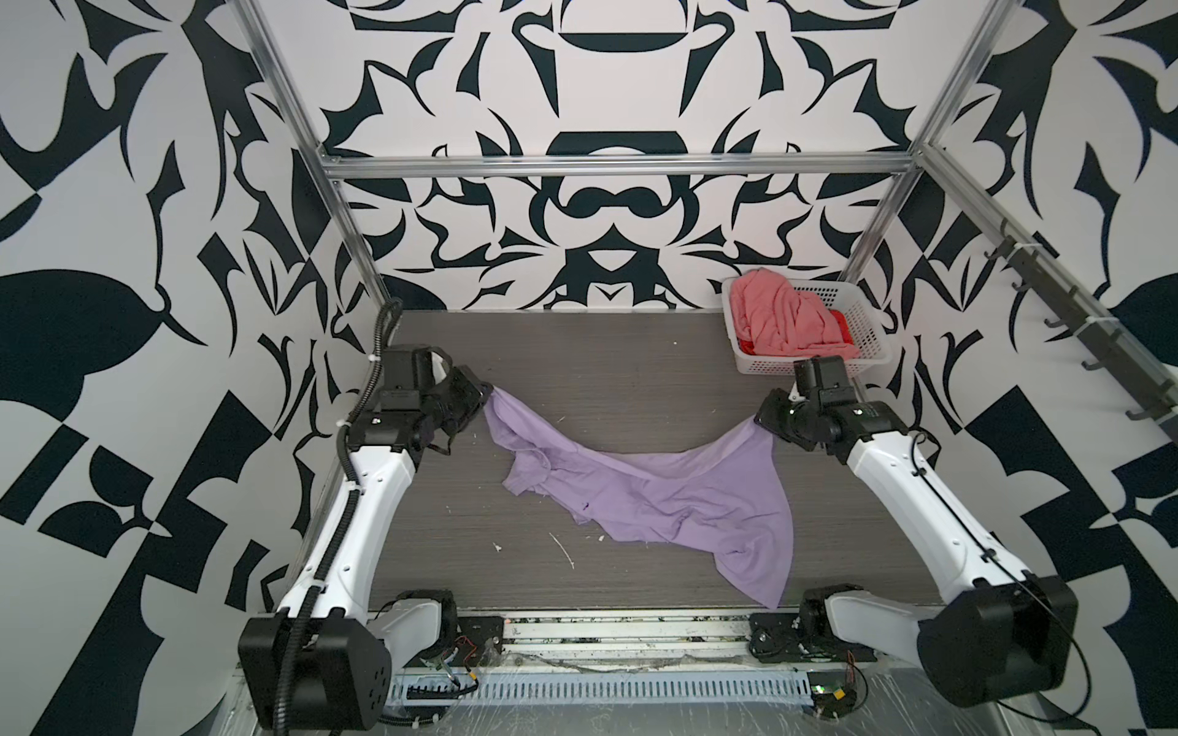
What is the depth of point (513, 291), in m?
1.232
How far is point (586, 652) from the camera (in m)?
0.745
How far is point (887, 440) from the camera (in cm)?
53.5
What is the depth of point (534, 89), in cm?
85.6
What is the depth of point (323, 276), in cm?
98.8
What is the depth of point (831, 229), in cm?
109.7
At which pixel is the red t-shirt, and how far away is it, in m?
(745, 346), 1.128 m
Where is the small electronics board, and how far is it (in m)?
(831, 690), 0.720 m
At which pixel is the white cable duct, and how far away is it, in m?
(635, 686), 0.715 m
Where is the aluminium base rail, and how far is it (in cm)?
(631, 640), 76.4 cm
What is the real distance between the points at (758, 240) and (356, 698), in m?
1.117
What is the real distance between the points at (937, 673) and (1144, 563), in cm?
37.2
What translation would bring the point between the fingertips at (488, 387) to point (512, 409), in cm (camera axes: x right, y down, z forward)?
3.7, 4.2, 3.4
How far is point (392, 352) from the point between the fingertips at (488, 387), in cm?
23.8
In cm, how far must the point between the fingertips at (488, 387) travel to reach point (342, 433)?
28.2
